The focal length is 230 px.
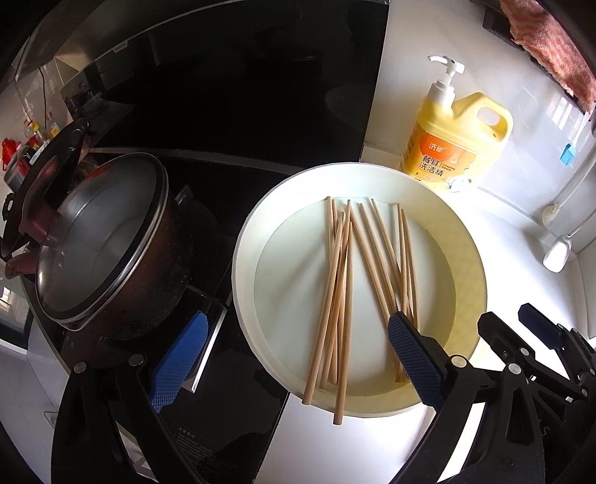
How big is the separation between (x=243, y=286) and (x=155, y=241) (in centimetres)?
10.0

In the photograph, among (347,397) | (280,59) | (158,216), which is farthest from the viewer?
(280,59)

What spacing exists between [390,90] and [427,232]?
226mm

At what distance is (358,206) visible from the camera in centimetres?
31.0

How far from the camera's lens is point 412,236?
0.29 metres

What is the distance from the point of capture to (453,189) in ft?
0.93

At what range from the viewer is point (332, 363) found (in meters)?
0.21

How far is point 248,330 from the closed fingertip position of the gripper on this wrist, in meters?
0.07

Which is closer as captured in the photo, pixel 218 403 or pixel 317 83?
pixel 218 403

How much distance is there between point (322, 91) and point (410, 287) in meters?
0.27

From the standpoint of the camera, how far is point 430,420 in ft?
0.62

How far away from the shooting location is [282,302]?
0.808ft

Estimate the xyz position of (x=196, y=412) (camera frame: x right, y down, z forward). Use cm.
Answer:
(-12.0, 19.2, 19.9)

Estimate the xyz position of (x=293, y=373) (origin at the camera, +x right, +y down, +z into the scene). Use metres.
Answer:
(-0.005, 0.126, 0.208)

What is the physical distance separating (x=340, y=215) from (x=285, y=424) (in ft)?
0.88

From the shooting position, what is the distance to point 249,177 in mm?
372

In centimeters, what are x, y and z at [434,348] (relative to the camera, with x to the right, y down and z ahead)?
(5.5, 4.0, 7.4)

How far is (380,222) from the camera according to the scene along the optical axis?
293mm

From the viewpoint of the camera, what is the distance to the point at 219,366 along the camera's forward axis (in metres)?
0.23

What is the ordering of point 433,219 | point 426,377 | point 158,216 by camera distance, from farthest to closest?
1. point 433,219
2. point 158,216
3. point 426,377

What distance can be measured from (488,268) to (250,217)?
1.256ft

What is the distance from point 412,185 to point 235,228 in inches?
9.99

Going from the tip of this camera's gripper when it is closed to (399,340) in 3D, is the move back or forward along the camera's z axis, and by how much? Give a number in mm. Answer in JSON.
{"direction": "back", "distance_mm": 36}

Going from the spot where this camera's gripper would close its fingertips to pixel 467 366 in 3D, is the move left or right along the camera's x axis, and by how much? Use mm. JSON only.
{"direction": "right", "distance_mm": 62}

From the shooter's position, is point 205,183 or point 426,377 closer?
point 426,377

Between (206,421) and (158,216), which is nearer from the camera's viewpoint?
(158,216)

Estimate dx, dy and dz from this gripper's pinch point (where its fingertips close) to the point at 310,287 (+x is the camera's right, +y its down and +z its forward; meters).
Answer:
(0.014, 0.008, 0.124)
